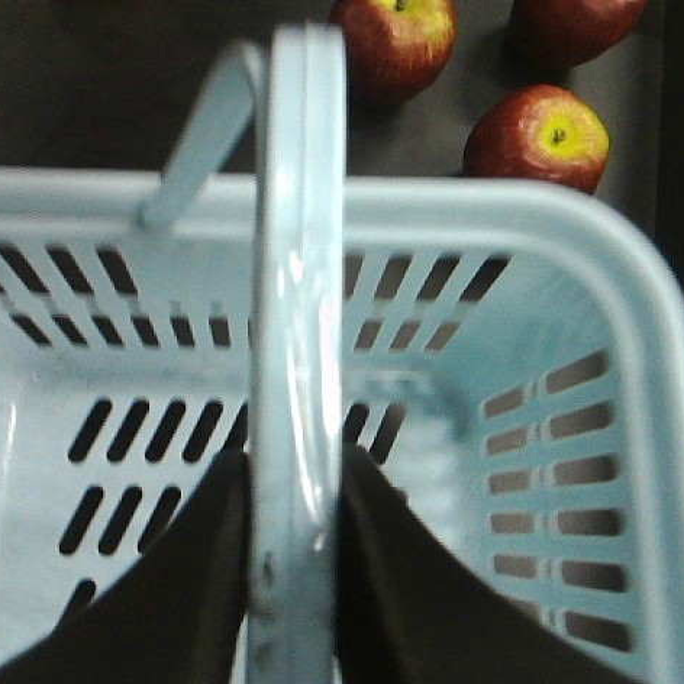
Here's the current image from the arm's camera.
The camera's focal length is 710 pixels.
A card covers exactly one half of the image, left or right. Which half must it be if the basket at pixel column 61, row 341 is showing? right
Would the left arm have the shorter reach to the basket at pixel column 61, row 341, if arms stood at the photo's left and right edges? yes
If the dark red apple at pixel column 557, row 35 were removed, would the number of items to the right of the gripper, from the camera's view, go down? yes
